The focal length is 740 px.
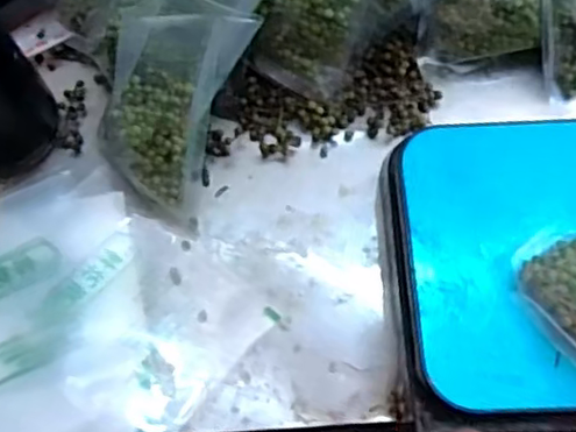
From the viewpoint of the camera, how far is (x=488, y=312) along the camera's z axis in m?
0.36

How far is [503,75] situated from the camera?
1.552 feet

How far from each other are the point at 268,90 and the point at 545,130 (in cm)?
16.0

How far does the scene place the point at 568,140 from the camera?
0.39 m

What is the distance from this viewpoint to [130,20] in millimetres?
390

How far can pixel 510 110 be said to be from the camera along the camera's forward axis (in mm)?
464

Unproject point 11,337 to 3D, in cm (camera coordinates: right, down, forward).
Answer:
(-15.3, 6.6, 40.7)

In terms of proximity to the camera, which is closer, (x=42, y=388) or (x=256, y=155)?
(x=42, y=388)

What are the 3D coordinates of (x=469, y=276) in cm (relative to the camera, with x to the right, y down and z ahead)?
(8.8, 2.9, 37.1)

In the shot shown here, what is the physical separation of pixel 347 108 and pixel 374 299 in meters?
0.12

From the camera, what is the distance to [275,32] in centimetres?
42.4

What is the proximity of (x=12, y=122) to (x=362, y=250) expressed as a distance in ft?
0.73

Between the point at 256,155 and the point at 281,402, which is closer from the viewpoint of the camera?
the point at 281,402

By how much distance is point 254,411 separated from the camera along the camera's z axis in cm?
40.6

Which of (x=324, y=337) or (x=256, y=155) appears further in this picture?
(x=256, y=155)

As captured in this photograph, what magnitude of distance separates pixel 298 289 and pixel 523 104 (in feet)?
0.60

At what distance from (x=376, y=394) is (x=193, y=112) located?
0.591 ft

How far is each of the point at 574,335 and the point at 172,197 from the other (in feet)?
0.72

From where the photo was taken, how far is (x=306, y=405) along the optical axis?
0.40m

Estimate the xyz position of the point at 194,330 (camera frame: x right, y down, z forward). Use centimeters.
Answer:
(-5.3, 6.3, 42.1)

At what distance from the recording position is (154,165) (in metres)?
0.41
